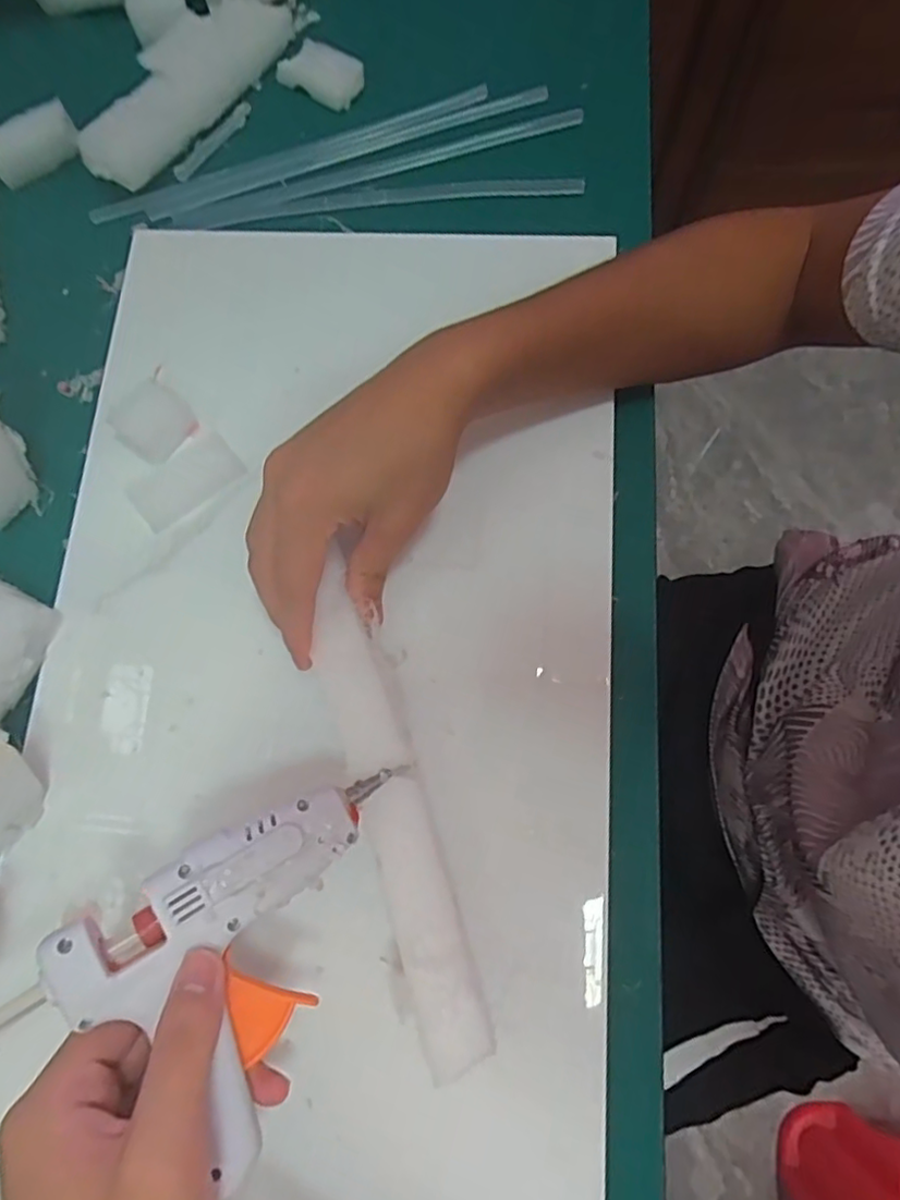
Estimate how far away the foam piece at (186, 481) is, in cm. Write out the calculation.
Edges: (140, 515), (228, 446)
Actual size ≈ 6.3 cm
Size in pixels = √((228 − 140)² + (515 − 446)²) = 112 px
Focal length ≈ 650 px
Distance = focal length × actual size ÷ size in pixels = 650 × 6.3 ÷ 112 = 36.6 cm
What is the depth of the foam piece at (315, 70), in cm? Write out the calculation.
Edges: (282, 59), (356, 97)
Actual size ≈ 5.5 cm
Size in pixels = √((356 − 282)² + (97 − 59)²) = 83 px
Distance = focal length × actual size ÷ size in pixels = 650 × 5.5 ÷ 83 = 43.1 cm
